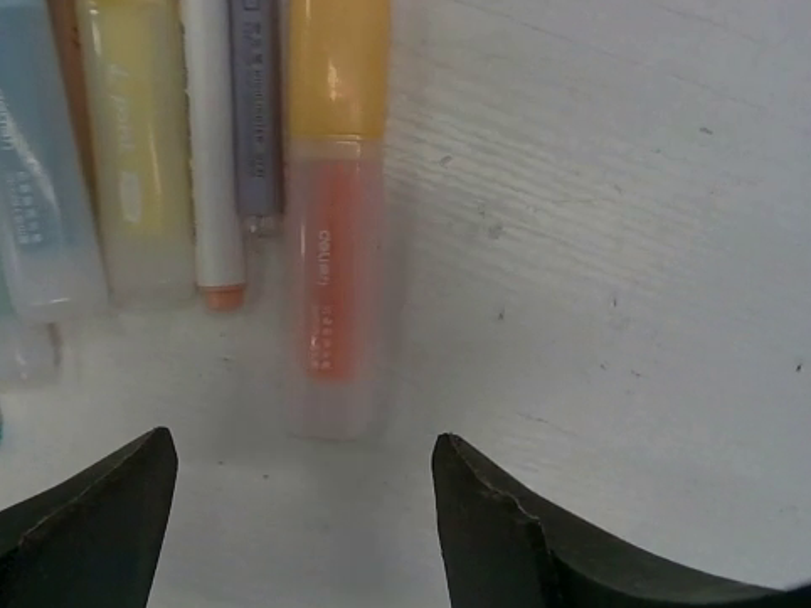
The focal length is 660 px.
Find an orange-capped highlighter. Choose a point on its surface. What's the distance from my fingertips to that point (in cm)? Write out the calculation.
Where the fingertips would meet: pixel (302, 451), depth ≈ 14.9 cm
Orange-capped highlighter: pixel (339, 0), depth ≈ 15.1 cm
Ahead = object depth − fingertip depth = 15.1 − 14.9 = 0.2 cm
Right of the fingertips ≈ 0.8 cm
Down from the fingertips ≈ -10.3 cm
Distance = √(ahead² + right² + down²) = √(0.2² + 0.8² + (-10.3)²) = 10.3 cm
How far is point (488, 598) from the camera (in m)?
0.100
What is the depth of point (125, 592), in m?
0.117
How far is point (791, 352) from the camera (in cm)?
17.8
